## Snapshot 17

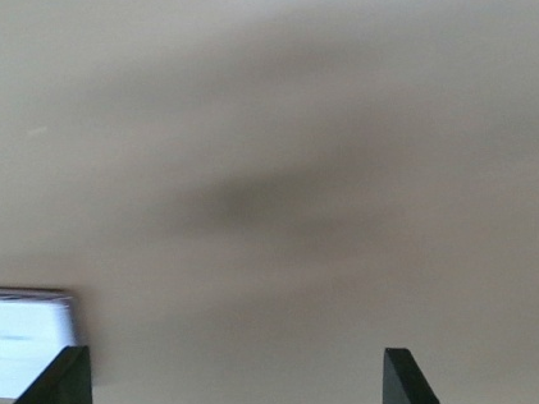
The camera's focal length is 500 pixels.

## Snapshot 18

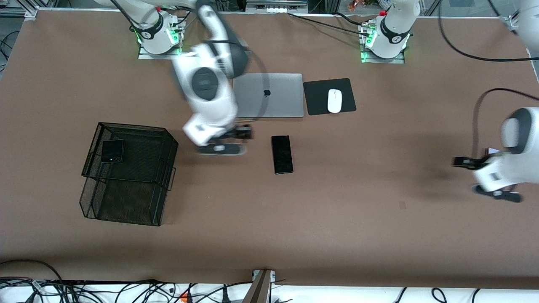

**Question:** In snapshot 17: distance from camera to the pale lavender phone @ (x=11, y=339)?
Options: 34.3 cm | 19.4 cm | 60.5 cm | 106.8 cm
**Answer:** 34.3 cm

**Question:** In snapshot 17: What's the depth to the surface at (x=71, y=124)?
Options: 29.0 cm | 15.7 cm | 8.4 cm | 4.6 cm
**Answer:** 29.0 cm

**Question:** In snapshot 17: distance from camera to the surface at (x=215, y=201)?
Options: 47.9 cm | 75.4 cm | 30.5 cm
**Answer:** 30.5 cm

